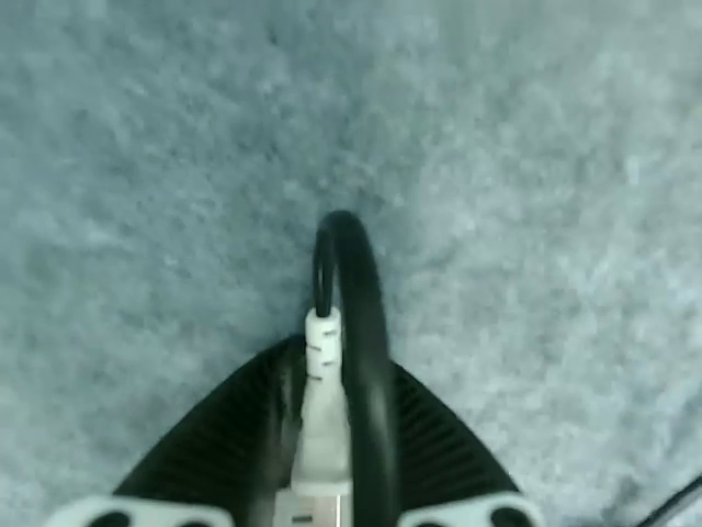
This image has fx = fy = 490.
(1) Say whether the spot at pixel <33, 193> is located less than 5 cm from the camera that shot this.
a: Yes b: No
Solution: b
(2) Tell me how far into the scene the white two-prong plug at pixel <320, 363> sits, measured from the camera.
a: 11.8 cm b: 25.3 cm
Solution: a
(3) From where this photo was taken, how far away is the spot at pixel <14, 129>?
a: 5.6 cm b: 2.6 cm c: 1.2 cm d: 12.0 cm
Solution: d
